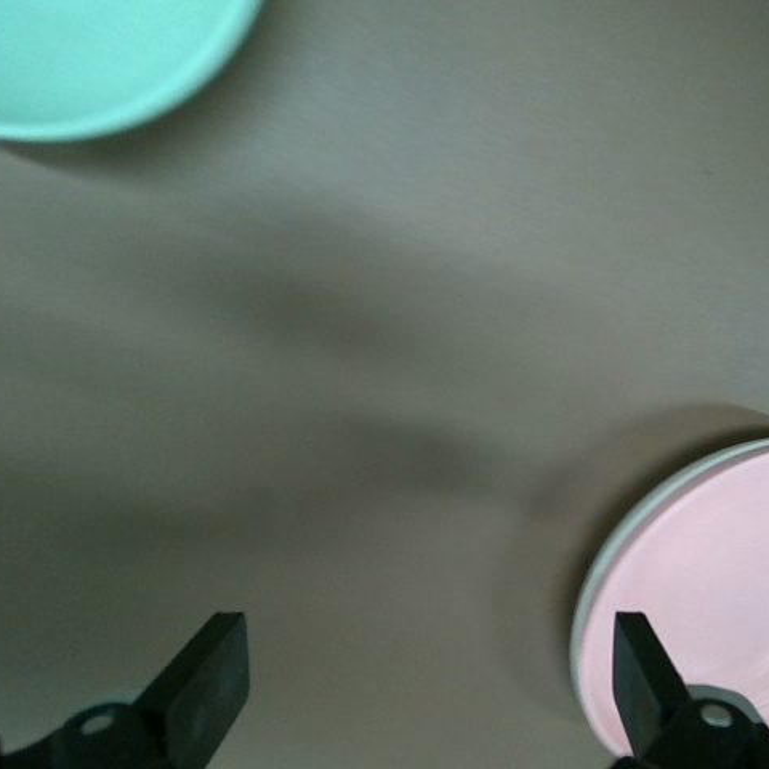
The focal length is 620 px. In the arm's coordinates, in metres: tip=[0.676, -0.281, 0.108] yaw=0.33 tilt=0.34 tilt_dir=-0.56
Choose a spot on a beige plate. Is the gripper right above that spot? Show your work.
Beige plate: at (582, 633)
Where the gripper would land: (387, 446)
Offset right in the picture ~ 0.083 m
Offset up in the picture ~ -0.096 m
Picture right, in the arm's axes = (cos(yaw), sin(yaw)) = (cos(0.33), sin(0.33)) = (0.946, 0.324)
Picture up, in the arm's axes = (-sin(yaw), cos(yaw)) = (-0.324, 0.946)
Move = offset right * picture right + offset up * picture up = 0.083 * (0.946, 0.324) + (-0.096) * (-0.324, 0.946) = (0.110, -0.064) m
Target = tip + move = (0.676, -0.281) + (0.110, -0.064) = (0.786, -0.345) m
Length of the move = sqrt(0.110**2 + (-0.064)**2) = 0.127 m
Lined up (within 0.02 m)? 0.127 >= 0.02, so no
